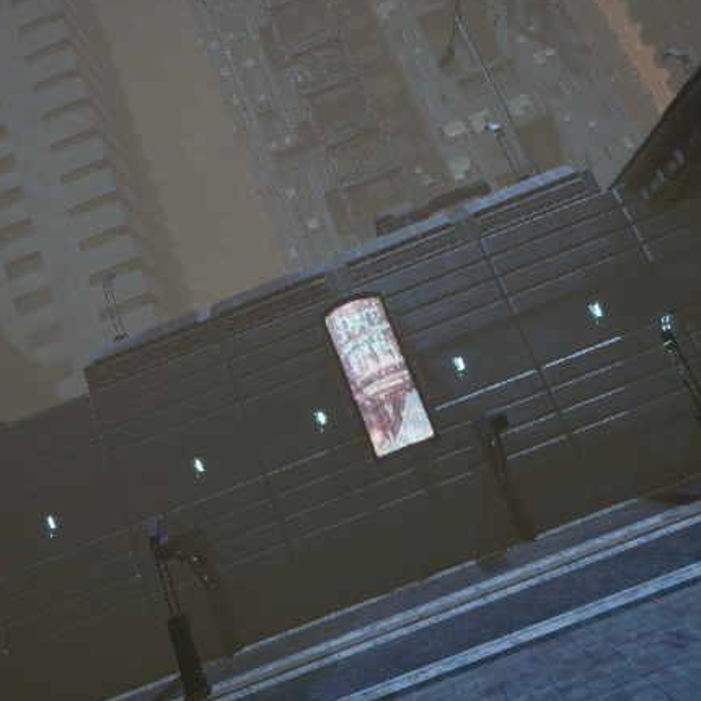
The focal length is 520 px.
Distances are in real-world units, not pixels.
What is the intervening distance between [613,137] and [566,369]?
25.9m

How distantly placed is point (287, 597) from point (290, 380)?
8629mm

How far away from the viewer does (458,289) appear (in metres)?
22.1

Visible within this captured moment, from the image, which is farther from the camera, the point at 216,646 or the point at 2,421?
the point at 2,421

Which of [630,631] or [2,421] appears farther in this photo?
[2,421]

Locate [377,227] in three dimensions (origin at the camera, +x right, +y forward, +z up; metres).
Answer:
(1.36, 26.38, 6.12)

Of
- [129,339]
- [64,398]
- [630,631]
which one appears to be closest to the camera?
[630,631]

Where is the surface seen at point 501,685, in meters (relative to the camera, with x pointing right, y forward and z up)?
(2.76, 9.32, -6.14)

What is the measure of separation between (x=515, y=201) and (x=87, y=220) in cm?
3272

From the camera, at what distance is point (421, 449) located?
2081cm

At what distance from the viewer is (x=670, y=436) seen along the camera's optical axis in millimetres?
20309

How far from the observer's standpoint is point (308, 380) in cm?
2183

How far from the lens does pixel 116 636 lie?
2043 cm

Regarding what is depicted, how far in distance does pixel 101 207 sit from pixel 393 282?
95.2ft

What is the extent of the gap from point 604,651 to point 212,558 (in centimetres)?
1512

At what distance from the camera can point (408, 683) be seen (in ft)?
35.8

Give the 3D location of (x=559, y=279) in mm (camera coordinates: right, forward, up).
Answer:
(8729, 21835, 2916)

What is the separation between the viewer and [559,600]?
12.3 metres

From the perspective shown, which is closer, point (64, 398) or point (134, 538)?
point (134, 538)

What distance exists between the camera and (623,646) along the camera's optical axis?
357 inches

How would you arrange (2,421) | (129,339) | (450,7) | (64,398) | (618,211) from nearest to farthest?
1. (618,211)
2. (129,339)
3. (2,421)
4. (64,398)
5. (450,7)

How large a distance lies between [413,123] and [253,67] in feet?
45.4

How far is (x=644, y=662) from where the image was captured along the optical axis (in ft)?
27.2
